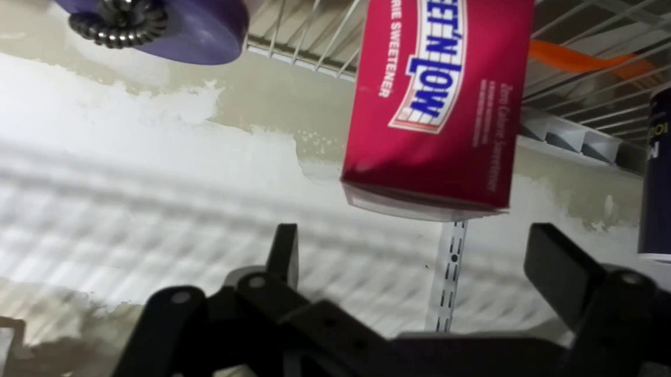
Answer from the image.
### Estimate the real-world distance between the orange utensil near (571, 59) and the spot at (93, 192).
roughly 17.4 in

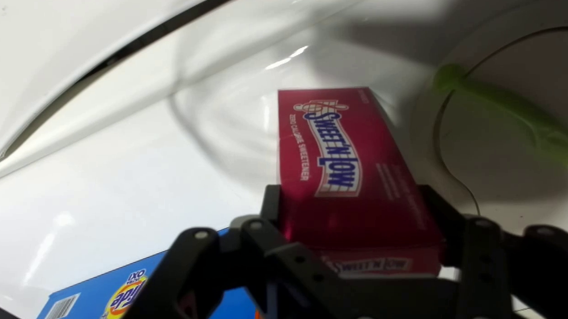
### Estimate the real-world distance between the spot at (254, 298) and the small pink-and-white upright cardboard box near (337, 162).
roughly 3.0 in

